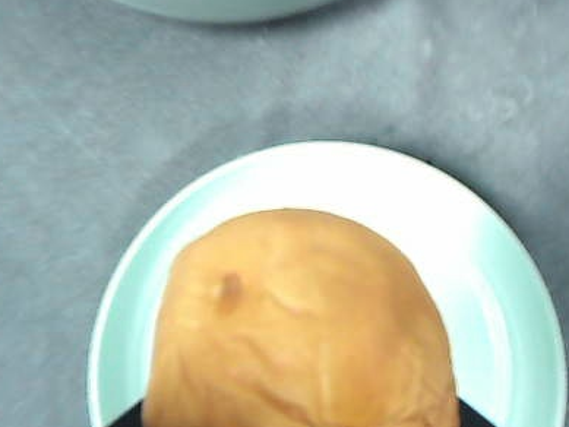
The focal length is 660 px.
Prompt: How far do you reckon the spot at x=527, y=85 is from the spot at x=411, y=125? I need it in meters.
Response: The distance is about 0.057 m.

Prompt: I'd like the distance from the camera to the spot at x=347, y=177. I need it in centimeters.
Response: Depth: 29.5 cm.

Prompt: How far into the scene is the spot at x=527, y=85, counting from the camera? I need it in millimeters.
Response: 313 mm from the camera.

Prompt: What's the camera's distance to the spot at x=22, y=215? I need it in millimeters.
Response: 319 mm from the camera.

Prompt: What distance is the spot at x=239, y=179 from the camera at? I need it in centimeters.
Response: Estimated at 29.2 cm.

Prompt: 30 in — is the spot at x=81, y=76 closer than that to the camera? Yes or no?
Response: yes

